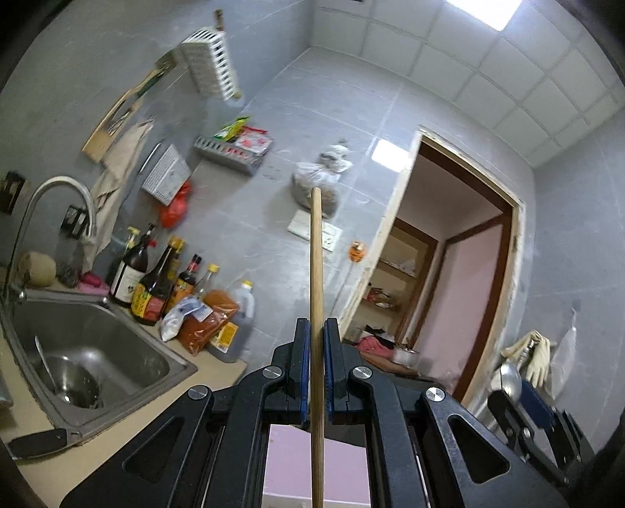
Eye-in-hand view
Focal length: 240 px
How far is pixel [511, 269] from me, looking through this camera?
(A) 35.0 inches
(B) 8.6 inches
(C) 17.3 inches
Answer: (A)
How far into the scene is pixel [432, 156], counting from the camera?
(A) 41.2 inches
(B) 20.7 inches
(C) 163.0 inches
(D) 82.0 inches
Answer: (A)
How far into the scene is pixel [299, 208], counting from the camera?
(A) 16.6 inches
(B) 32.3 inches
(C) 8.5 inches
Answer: (B)
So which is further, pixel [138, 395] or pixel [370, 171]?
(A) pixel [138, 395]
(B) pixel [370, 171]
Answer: (B)
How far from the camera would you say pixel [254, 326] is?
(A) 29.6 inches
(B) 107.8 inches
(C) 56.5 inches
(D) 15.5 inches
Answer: (A)
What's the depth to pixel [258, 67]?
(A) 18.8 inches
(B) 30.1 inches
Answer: (B)
